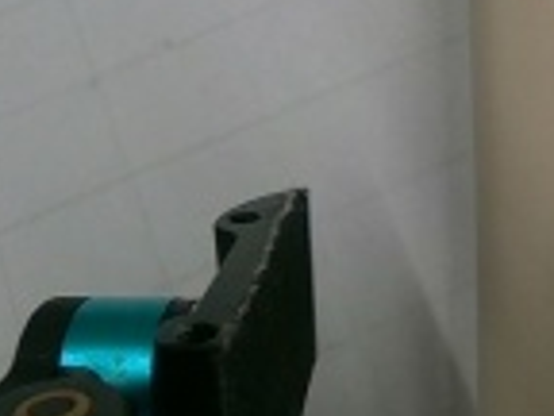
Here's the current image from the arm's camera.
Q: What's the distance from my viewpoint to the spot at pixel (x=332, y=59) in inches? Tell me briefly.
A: About 5.6 inches.
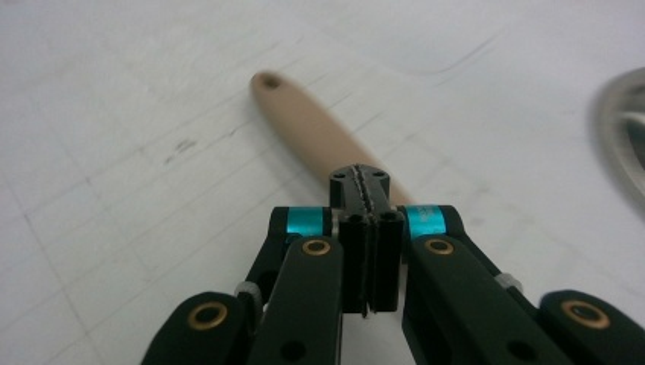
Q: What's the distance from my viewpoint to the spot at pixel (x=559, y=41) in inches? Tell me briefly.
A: About 7.9 inches.
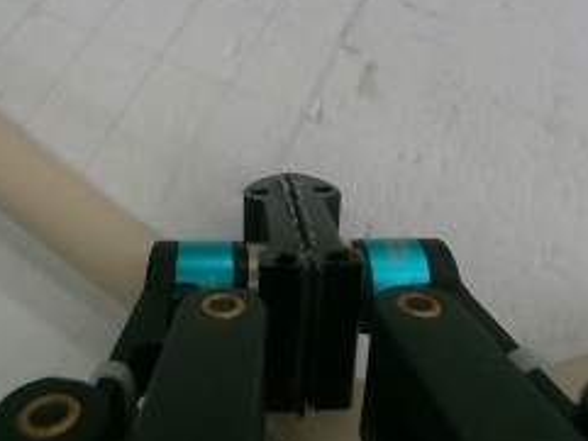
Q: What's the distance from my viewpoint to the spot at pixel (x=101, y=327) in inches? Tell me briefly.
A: About 4.0 inches.
